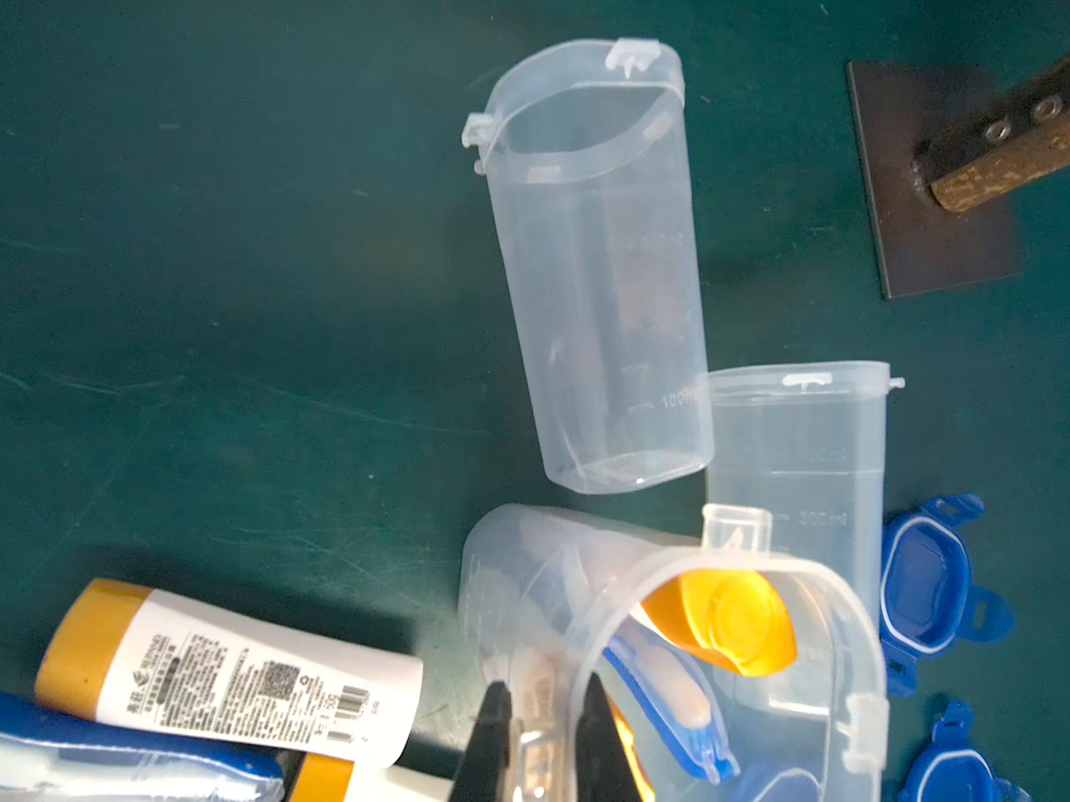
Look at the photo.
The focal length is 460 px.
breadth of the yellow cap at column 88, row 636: 0.7 in
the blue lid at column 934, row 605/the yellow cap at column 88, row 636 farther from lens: the blue lid
